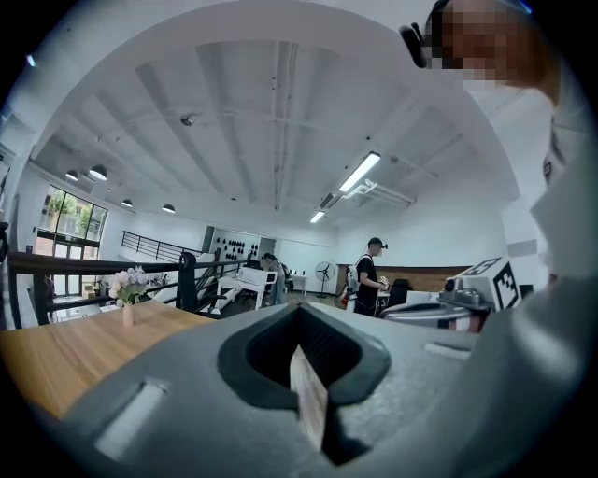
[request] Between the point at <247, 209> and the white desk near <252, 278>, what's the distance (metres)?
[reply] 4.06 m
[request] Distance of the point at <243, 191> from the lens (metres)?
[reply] 5.16 m
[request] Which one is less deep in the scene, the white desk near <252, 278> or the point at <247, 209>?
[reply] the white desk near <252, 278>
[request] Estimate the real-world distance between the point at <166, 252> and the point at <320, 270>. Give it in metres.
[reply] 6.68 m
